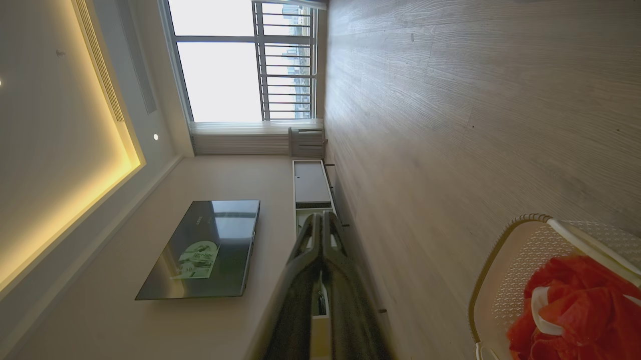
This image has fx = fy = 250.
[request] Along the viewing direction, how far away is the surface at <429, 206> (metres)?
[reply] roughly 0.917 m
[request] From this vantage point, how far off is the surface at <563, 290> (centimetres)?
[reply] roughly 38.3 cm
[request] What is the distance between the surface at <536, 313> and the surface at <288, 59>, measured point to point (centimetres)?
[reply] roughly 392.4 cm
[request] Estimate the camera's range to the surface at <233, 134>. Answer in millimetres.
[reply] roughly 3712 mm
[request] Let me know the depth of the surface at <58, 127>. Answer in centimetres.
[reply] roughly 225.8 cm
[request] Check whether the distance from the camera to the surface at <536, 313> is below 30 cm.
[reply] no
